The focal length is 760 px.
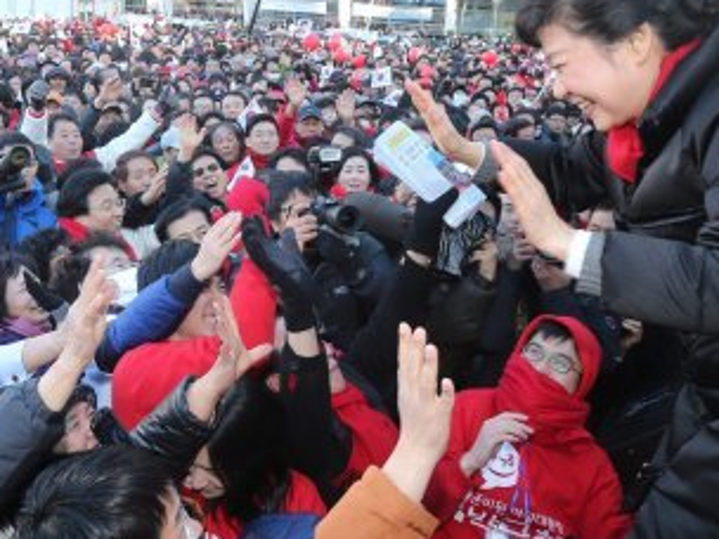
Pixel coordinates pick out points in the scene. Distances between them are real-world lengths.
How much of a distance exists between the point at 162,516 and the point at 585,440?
5.82ft

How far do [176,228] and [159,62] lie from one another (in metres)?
13.6

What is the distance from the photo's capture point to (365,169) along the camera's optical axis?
17.2ft

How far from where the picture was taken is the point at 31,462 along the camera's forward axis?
146 cm

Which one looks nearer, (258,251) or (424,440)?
(424,440)

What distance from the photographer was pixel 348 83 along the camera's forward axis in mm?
12149

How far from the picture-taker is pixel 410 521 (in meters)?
1.18

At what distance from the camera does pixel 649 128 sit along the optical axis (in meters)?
1.59

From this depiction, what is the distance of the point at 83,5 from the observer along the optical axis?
27827mm

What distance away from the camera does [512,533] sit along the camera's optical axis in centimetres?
263

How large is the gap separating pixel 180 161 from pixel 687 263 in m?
4.76

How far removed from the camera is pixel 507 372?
110 inches

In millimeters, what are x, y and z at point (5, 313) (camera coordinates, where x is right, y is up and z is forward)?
(-1561, -192, 3149)

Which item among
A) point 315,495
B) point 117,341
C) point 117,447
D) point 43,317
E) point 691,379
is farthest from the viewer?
point 43,317

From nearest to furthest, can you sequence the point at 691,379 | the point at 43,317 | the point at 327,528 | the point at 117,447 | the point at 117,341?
1. the point at 327,528
2. the point at 117,447
3. the point at 691,379
4. the point at 117,341
5. the point at 43,317

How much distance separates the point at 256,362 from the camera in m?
1.99

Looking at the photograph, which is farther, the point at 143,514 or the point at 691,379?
the point at 691,379

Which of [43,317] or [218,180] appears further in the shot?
[218,180]

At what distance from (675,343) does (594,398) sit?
1.27 ft

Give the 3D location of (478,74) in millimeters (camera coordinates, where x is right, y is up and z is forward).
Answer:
(2286, 3881, 15737)

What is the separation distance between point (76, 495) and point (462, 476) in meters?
1.48

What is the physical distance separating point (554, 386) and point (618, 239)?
54.2 inches

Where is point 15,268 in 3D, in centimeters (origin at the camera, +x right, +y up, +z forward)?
(-155, 1, 323)
